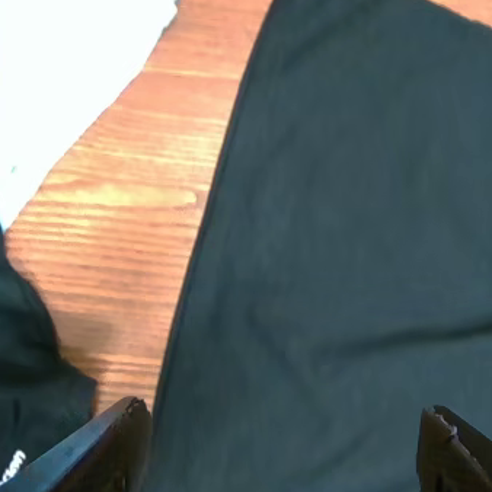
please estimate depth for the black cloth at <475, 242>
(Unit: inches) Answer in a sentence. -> From the viewpoint of this photo, the black cloth at <475, 242> is 14.4in away.
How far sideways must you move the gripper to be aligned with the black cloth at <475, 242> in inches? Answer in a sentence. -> Lining my fingers up with the black cloth at <475, 242> takes a sideways move of 5.8in right.
